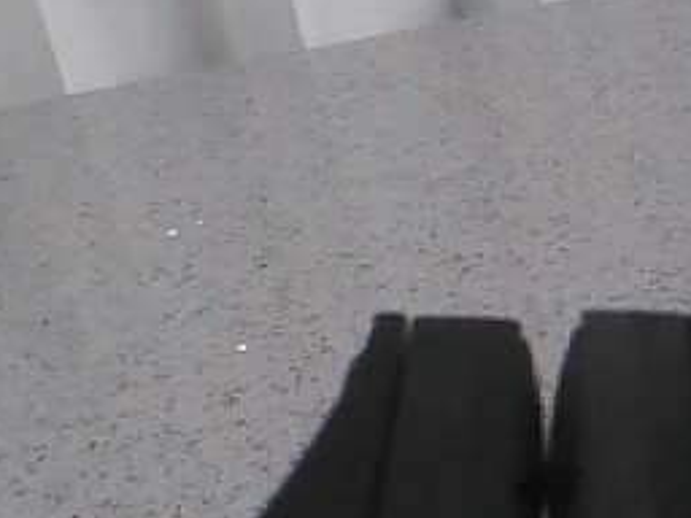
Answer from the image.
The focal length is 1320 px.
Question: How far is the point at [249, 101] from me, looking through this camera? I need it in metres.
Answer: Close to 0.68 m.

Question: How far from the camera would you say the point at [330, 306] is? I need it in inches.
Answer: It's roughly 19 in from the lens.

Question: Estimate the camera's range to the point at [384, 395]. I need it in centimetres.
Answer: 10 cm, roughly.

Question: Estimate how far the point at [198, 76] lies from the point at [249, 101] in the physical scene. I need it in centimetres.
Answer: Just about 6 cm.

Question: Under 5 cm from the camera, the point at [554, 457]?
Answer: No.

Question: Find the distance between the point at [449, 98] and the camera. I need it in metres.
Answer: Its depth is about 0.63 m.

